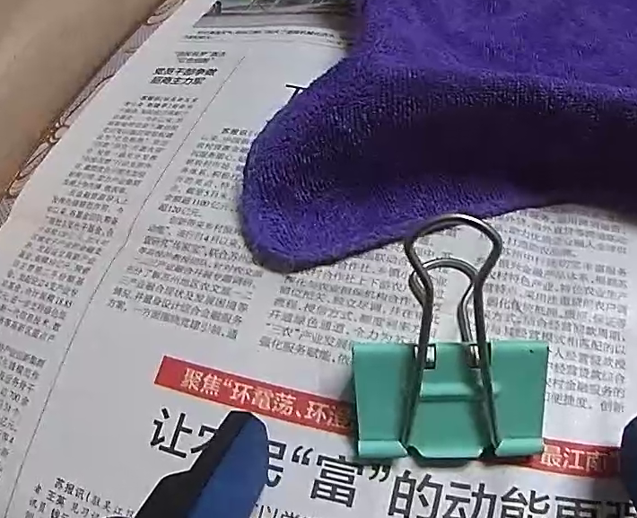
<question>Estimate the camera's range to the surface at (447, 337). Answer in a sentence.</question>
<answer>The distance between the camera and the surface at (447, 337) comes out to 13 cm.</answer>
<question>Camera distance of the surface at (583, 253)? Answer in a sentence.</question>
<answer>The image puts the surface at (583, 253) at a depth of 14 cm.</answer>
<question>What's the camera depth reading for the surface at (167, 451)? Answer in a sentence.</question>
<answer>The camera is separated from the surface at (167, 451) by 13 cm.</answer>
<question>How far away from the viewer does the surface at (362, 215) sit? Answer in a sentence.</question>
<answer>The image puts the surface at (362, 215) at a depth of 16 cm.</answer>
<question>Identify whichever of the surface at (578, 37) and the surface at (299, 414) lies farther from the camera. Answer in a sentence.</question>
<answer>Between the surface at (578, 37) and the surface at (299, 414), the greater distance from the camera belongs to the surface at (578, 37).</answer>
<question>camera to the surface at (2, 476) distance pls
Answer in a sentence.</question>
<answer>Measured from the camera, the surface at (2, 476) is 13 cm away.</answer>
